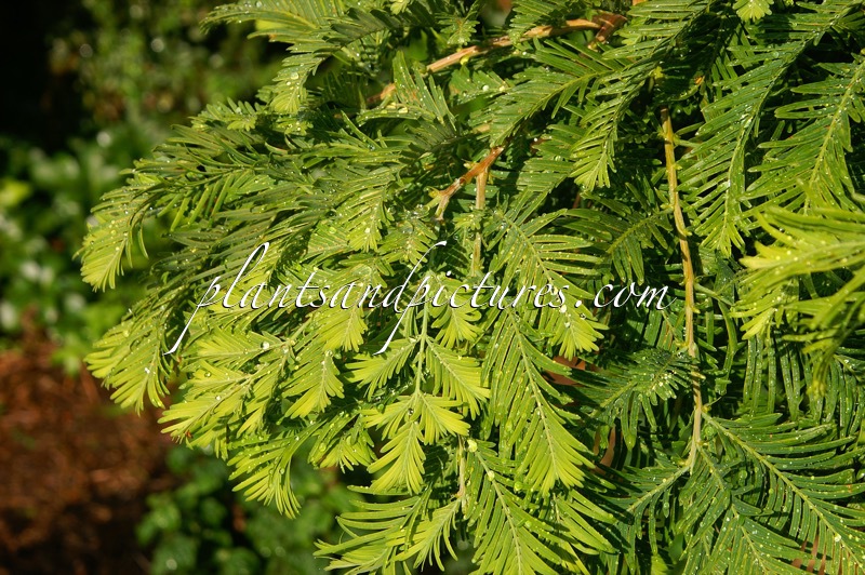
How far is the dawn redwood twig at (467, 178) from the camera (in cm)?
110.0
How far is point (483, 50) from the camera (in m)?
1.115
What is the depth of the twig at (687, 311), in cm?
101.0
